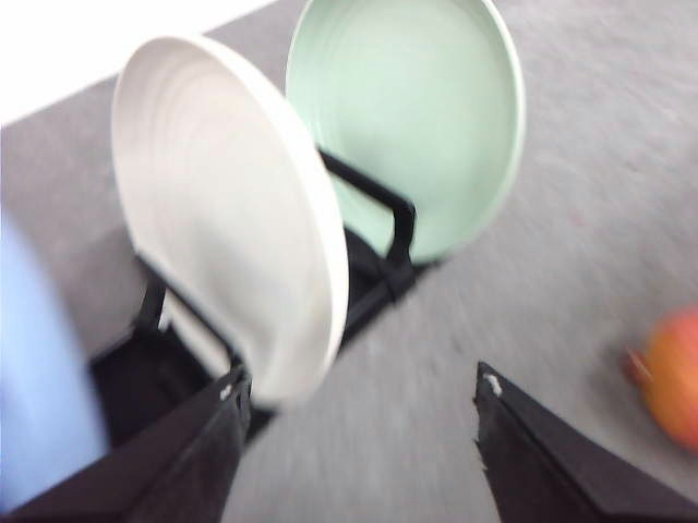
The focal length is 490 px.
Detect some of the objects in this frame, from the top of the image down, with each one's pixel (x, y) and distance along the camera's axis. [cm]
- light green plate: [425, 98], 34.8 cm
- white plate: [226, 192], 29.6 cm
- red apple: [666, 375], 27.1 cm

